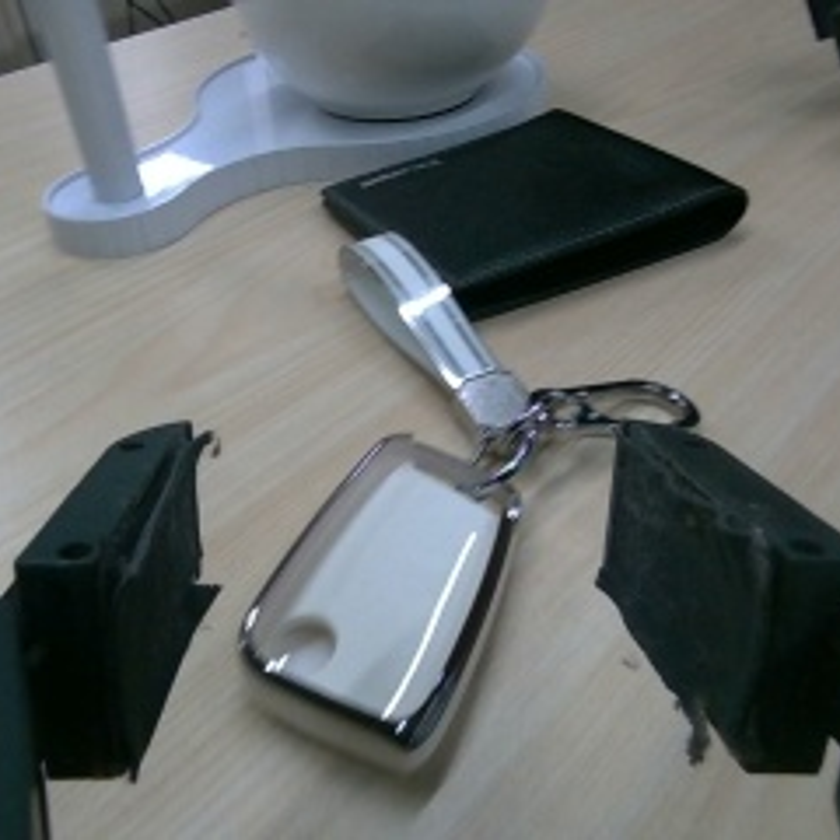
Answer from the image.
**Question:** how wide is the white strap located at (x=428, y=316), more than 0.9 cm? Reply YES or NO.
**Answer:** YES.

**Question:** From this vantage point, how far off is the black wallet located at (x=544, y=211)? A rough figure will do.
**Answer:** It's roughly 25 cm from the lens.

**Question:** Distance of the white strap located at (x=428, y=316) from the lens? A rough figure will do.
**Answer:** Roughly 21 cm from the viewpoint.

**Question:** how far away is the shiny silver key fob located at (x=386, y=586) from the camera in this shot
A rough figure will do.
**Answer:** I'd estimate 15 cm.

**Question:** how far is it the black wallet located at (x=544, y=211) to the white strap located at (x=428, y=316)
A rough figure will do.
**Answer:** It comes to 7 cm.

